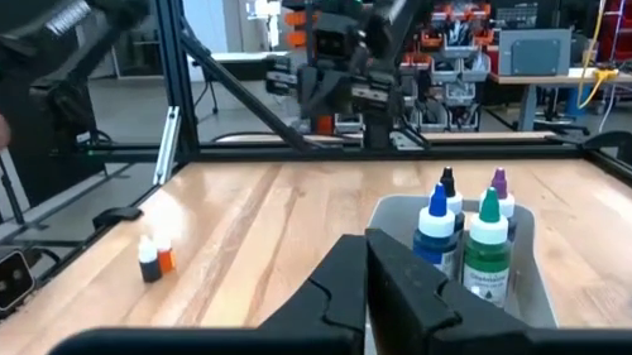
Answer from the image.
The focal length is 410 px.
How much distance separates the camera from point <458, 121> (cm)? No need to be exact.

224 cm

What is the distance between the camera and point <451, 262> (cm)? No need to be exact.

32 cm

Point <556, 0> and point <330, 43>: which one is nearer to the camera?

point <330, 43>

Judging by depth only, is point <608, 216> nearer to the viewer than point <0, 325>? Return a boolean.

false

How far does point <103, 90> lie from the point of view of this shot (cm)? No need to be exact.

481 cm

